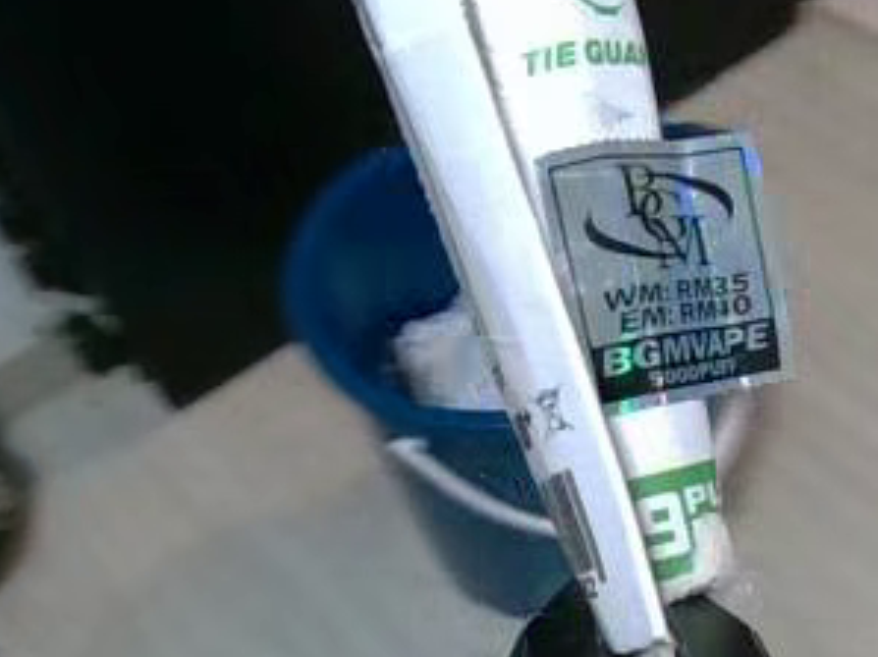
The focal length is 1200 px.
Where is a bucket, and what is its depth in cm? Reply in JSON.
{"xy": [472, 505], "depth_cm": 71.2}
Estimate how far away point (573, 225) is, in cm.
10.4
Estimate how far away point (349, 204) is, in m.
0.773
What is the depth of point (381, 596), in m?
0.898
